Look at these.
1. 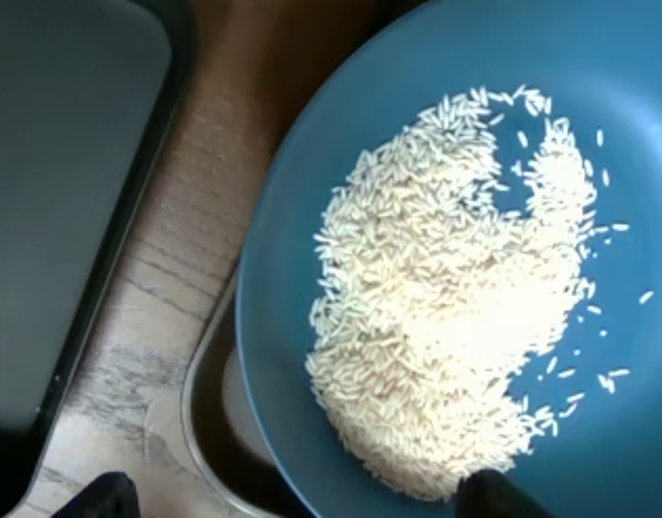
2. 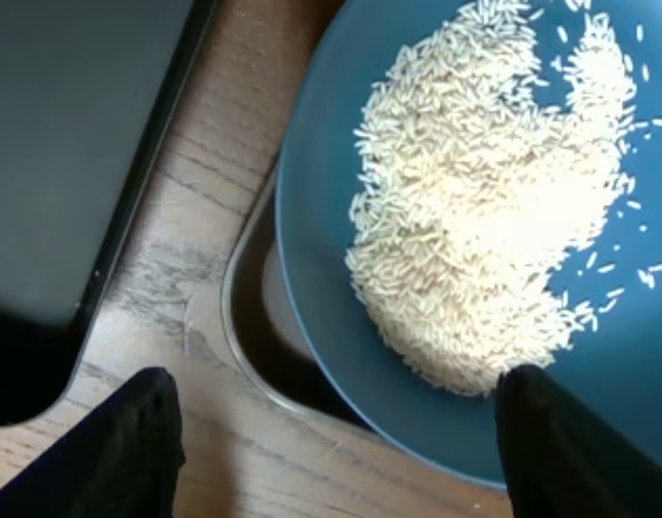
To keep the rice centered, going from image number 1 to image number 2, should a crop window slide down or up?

Up.

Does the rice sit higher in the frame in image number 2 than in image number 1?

Yes.

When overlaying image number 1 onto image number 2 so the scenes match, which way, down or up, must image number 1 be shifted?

Up.

